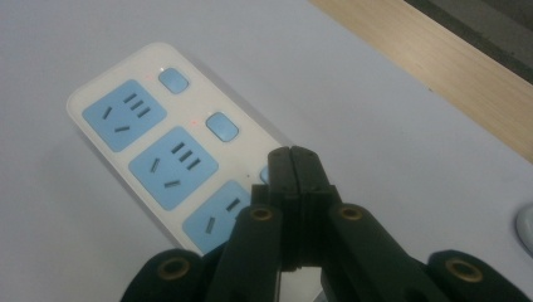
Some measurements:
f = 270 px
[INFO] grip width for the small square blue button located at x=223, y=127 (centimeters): 1
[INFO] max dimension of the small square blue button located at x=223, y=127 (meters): 0.02
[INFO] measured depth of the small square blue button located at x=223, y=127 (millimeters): 150
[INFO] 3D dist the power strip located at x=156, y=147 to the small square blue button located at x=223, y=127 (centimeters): 4
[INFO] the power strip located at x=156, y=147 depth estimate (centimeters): 14
